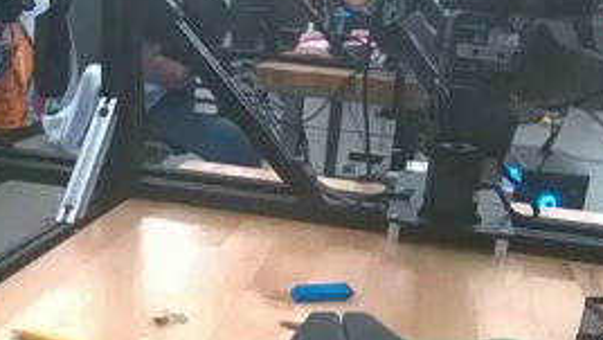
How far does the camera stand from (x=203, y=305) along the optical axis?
0.558 metres

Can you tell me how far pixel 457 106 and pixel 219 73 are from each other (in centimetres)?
24.2

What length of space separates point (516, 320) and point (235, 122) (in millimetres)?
343

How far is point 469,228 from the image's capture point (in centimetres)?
73.3

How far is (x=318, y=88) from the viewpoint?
197.3 centimetres

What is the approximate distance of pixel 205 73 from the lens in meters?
0.761

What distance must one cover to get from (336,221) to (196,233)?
0.495 ft

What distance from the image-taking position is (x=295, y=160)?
768 millimetres

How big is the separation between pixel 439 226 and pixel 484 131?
0.102 m

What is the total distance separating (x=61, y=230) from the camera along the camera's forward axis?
2.235 feet

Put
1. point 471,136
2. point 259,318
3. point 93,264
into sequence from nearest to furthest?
1. point 259,318
2. point 93,264
3. point 471,136

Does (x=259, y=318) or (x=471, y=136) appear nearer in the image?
(x=259, y=318)

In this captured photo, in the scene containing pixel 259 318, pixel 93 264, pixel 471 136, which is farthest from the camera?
pixel 471 136

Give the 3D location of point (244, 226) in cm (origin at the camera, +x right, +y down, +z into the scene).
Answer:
(-6.0, 5.9, 74.9)

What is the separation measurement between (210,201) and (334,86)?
1210 millimetres

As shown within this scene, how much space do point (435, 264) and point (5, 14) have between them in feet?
2.067

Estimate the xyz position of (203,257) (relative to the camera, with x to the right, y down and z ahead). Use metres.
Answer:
(-0.090, 0.080, 0.657)

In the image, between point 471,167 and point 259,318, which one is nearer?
point 259,318

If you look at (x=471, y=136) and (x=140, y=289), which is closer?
(x=140, y=289)

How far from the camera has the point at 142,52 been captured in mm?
779

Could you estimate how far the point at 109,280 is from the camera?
1.939 feet

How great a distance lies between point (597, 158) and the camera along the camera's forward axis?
14.388ft

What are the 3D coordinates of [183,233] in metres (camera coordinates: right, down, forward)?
(-0.117, 0.062, 0.712)
